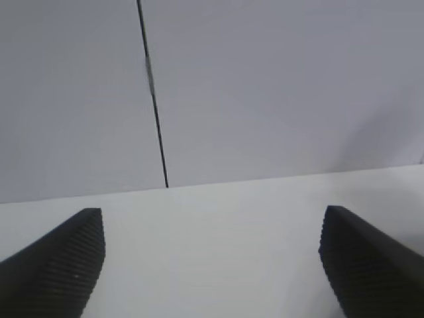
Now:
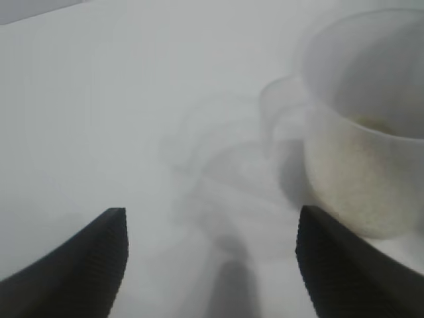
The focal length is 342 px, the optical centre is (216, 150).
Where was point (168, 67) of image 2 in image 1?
[200, 281]
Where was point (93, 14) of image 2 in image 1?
[149, 208]
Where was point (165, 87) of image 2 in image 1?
[196, 303]
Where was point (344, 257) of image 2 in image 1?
on the gripper
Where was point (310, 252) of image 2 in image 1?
on the gripper
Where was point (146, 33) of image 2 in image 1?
[187, 240]
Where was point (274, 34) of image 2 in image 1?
[283, 271]
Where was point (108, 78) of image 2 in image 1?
[153, 280]
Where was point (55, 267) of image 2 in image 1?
on the gripper
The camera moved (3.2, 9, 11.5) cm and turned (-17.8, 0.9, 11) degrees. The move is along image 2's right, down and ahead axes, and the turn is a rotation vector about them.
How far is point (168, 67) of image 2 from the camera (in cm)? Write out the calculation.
In image 1: (200, 281)
Lens distortion: small
Corrected for the turn = (200, 281) rotated by (17.8, -0.9, -11) degrees = (210, 171)
Parallax in y = 171 − 67 = 104 px
Pixels from centre = 171 − 150 = 21 px
Depth = (focal length × move down − pixels from centre × move ahead) ÷ parallax = (342 × 9 − 21 × 11.5) ÷ 104 = (3078 − 241.5) ÷ 104 = 2836.5 ÷ 104 = 27.3 cm
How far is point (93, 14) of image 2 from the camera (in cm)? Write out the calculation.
In image 1: (149, 208)
Lens distortion: small
Corrected for the turn = (149, 208) rotated by (17.8, -0.9, -11) degrees = (146, 114)
Parallax in y = 114 − 14 = 100 px
Pixels from centre = 114 − 150 = -36 px
Depth = (focal length × move down − pixels from centre × move ahead) ÷ parallax = (342 × 9 − (-36) × 11.5) ÷ 100 = (3078 − (-414)) ÷ 100 = 3492 ÷ 100 = 34.9 cm
